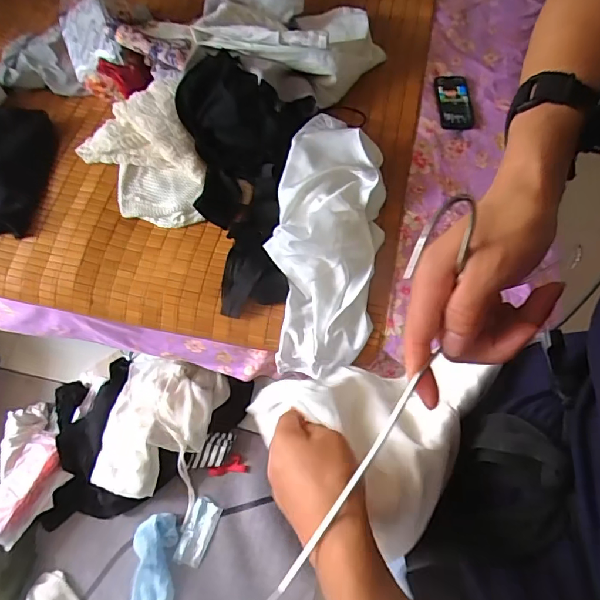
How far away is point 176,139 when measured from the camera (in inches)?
39.38

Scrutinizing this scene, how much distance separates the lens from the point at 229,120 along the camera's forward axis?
0.997 m

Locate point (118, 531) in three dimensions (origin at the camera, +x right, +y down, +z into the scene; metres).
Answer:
(-0.459, 0.586, 1.158)

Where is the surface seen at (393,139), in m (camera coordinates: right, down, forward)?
(0.224, -0.384, 1.091)

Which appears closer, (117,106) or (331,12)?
(117,106)

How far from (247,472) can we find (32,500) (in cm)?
52.2

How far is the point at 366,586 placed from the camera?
0.768 feet

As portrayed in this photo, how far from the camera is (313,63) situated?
41.54 inches

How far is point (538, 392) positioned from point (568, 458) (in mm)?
71

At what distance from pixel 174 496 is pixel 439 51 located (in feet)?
4.480

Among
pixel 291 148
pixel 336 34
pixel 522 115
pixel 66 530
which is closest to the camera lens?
pixel 522 115

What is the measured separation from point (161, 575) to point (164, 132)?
40.31 inches

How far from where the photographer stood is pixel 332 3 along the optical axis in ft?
3.976

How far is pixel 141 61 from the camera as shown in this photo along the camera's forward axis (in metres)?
1.062

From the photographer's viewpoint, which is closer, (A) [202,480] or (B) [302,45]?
(B) [302,45]

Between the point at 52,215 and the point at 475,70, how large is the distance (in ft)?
3.647

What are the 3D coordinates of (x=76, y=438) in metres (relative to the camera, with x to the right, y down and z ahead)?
(-0.577, 0.359, 1.178)

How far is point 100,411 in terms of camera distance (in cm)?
121.6

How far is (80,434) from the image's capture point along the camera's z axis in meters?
1.185

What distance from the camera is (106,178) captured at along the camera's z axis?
1029mm

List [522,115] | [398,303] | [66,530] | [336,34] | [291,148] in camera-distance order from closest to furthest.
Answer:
1. [522,115]
2. [398,303]
3. [291,148]
4. [66,530]
5. [336,34]

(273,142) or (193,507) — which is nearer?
(273,142)

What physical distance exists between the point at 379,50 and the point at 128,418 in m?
1.136
